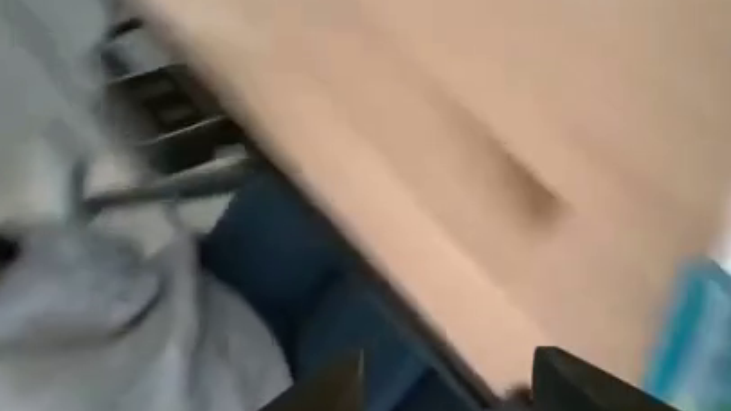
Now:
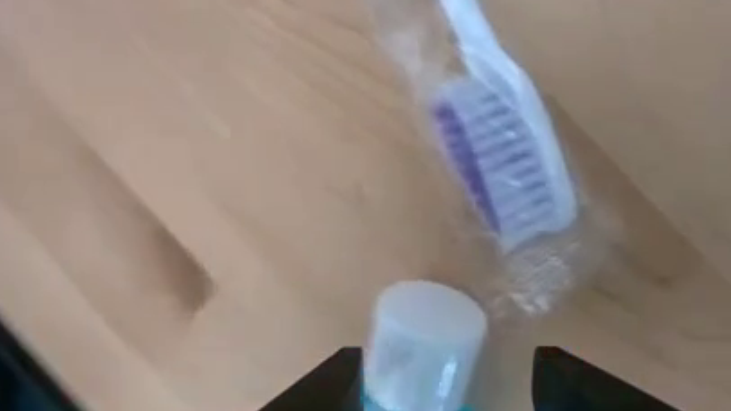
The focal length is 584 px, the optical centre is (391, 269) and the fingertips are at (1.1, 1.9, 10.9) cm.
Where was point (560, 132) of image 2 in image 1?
out of view
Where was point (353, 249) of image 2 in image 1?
[708, 161]
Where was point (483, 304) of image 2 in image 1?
out of view
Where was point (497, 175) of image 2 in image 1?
out of view
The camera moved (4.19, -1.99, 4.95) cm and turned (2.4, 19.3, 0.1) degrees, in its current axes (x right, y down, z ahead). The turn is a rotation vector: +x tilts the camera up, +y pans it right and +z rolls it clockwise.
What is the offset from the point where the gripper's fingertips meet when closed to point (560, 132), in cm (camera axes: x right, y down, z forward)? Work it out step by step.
Same point in image 1: out of view, so can't triangulate
Estimated depth ~ 11.7 cm
Right of the camera = (x - centre x) * depth / focal length = (560 - 391) * 11.7 / 584 = 3.4 cm
Down from the camera = (y - centre y) * depth / focal length = (132 - 269) * 11.7 / 584 = -2.7 cm
From the fingertips = (right, down, depth) - fingertips = (3.4, -2.7, 11.7) - (1.1, 1.9, 10.9) = (2.3, -4.6, 0.8) cm
Between the fingers? no
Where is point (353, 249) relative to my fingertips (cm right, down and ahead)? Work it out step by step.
Same point in image 1: (708, 161)
Lens distortion: small
With the camera's turn undone = (708, 161) rotated by (-2.4, -19.3, -0.1) degrees = (484, 196)
Disparity in x = 484 - 353 = 131 px
Pixels from centre = 484 - 391 = 93 px
Depth = (focal length * move right - pixels from centre * move ahead) / disparity = (584 * 4.19 - 93 * 4.95) / 131 = (2446.96 - 460.35) / 131 = 1986.61 / 131 = 15.2 cm
Right of the camera = (x - centre x) * depth / focal length = (353 - 391) * 15.2 / 584 = -1.0 cm
Down from the camera = (y - centre y) * depth / focal length = (249 - 269) * 15.2 / 584 = -0.5 cm
From the fingertips = (right, down, depth) - fingertips = (-1.0, -0.5, 15.2) - (1.1, 1.9, 10.9) = (-2.1, -2.4, 4.3) cm
Between the fingers? no
